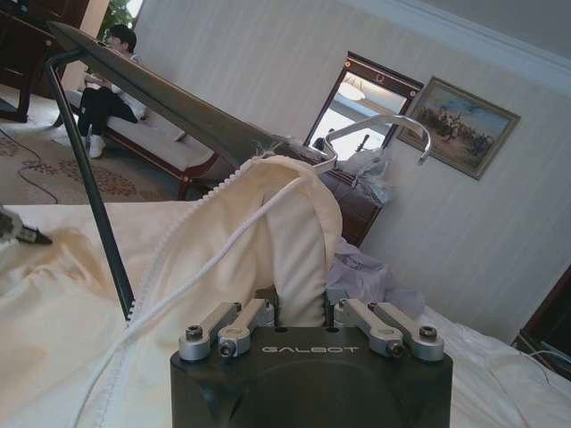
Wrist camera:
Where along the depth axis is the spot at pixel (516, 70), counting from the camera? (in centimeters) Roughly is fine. 288 cm
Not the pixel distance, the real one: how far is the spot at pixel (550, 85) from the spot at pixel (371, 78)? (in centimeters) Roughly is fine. 142 cm
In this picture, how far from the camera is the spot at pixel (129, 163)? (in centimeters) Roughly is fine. 334 cm
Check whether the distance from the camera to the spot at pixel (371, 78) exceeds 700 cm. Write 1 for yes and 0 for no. 0
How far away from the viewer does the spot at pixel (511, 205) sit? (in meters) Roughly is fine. 2.96 m
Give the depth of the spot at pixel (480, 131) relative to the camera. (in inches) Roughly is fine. 117 in
